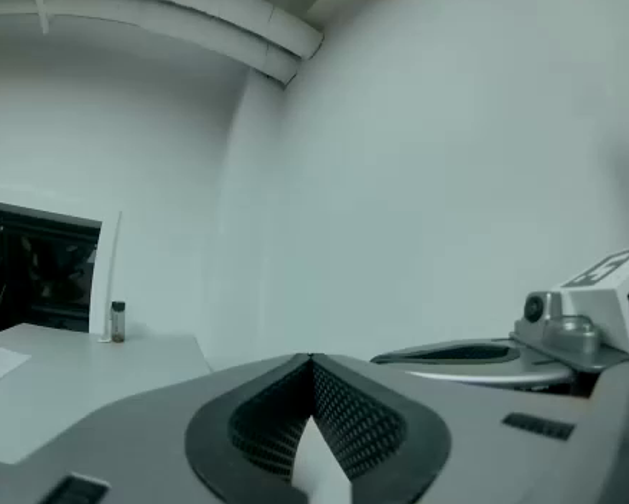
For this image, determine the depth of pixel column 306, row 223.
79.6 cm
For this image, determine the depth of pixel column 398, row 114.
52.3 cm
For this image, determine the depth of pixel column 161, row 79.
111.4 cm
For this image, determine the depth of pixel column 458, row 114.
38.8 cm
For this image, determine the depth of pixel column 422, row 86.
46.3 cm
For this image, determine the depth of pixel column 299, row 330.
73.1 cm
